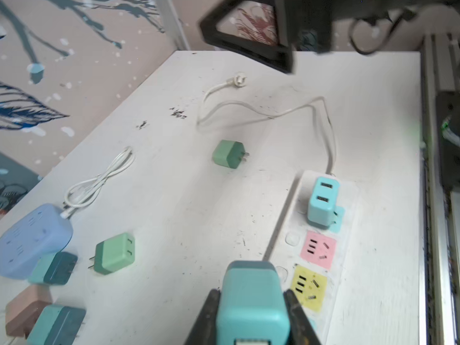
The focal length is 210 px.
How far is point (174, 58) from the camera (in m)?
0.700
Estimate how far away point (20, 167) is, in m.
0.460
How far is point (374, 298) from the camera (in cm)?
23.3
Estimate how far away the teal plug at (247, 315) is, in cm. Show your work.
Physical size ≈ 2.4 cm
Endpoints: (216, 315), (288, 317)
Apparent size = √((288 − 216)² + (317 − 315)²) = 72 px
Depth = focal length × physical size ÷ apparent size = 210 × 2.4 ÷ 72 = 7.0 cm
